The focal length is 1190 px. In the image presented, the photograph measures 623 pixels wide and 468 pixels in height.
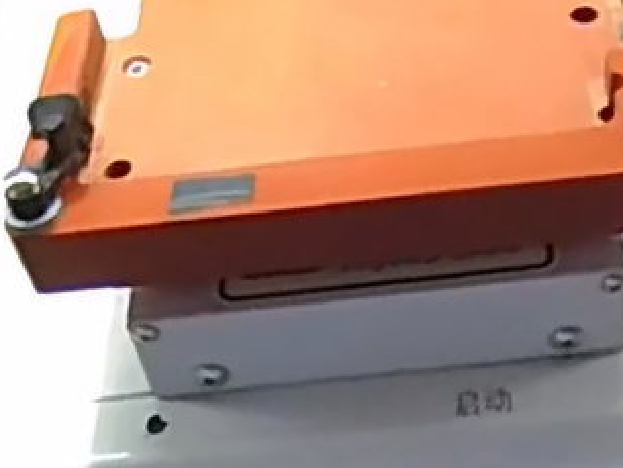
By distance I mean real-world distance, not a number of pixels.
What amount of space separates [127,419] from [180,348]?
0.02 meters

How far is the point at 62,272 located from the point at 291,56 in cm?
8.2

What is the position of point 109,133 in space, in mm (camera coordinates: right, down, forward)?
(-51, -25, 304)

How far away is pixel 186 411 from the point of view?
1.006 ft

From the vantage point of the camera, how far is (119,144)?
301 millimetres

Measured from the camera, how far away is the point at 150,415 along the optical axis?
0.998ft

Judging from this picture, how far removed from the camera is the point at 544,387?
0.978ft

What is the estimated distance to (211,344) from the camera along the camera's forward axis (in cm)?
29.8

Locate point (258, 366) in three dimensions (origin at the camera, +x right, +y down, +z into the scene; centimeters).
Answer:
(-1.3, 3.3, 30.4)

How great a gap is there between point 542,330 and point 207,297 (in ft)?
0.27

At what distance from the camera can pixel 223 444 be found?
30.8 centimetres

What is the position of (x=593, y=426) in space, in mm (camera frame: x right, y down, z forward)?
(70, 48, 295)

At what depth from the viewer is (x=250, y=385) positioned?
12.06 inches

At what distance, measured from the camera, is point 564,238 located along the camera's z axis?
28.1 centimetres

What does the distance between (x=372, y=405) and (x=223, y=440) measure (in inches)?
1.52

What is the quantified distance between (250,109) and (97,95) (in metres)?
0.04

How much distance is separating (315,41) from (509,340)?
0.305 feet

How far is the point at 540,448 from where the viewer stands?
0.30m
